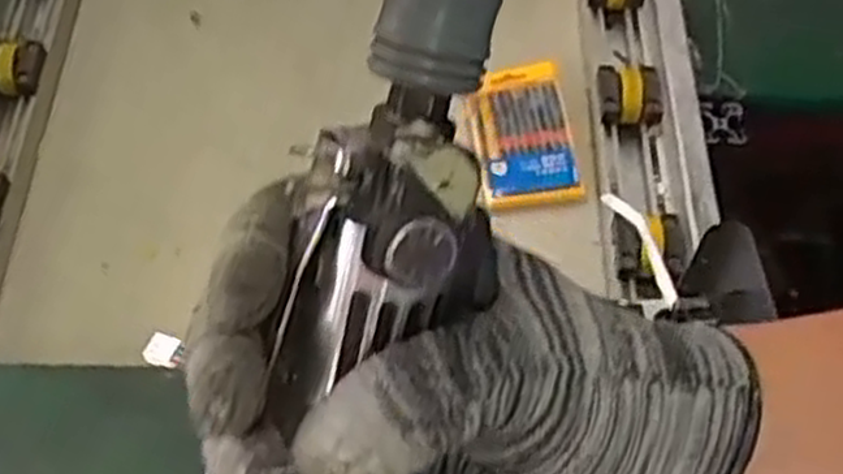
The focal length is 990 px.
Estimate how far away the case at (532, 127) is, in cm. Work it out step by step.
Opposite edges: (508, 68), (539, 206)
Actual span ~ 12.4 cm
Apparent span = sqrt((539 - 508)**2 + (206 - 68)**2) = 141 px
Distance = focal length * actual span / apparent span = 990 * 12.4 / 141 = 87.1 cm
